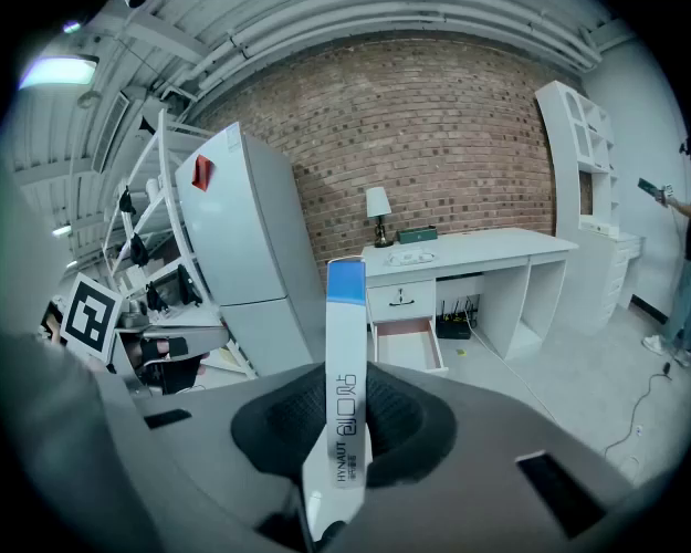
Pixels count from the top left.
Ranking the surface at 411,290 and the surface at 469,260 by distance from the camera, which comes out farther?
surface at 411,290
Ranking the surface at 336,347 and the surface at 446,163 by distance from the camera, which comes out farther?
surface at 446,163
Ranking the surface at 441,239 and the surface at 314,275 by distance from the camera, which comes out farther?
surface at 314,275
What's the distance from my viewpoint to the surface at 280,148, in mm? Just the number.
1126
